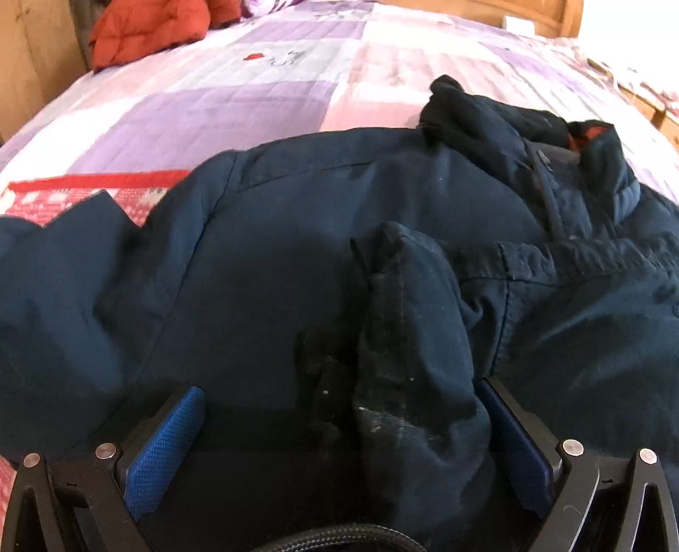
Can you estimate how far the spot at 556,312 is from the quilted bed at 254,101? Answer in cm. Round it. Somewhere around 32 centimeters.
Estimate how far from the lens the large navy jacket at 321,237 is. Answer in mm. 132 millimeters.
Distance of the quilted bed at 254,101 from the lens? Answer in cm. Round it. Somewhere near 25 centimeters.
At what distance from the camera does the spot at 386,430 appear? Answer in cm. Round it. Roughly 7 centimeters from the viewpoint.
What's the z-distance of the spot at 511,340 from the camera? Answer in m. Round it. I'd estimate 0.11 meters.
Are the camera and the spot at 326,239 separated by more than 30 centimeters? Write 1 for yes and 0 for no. 0
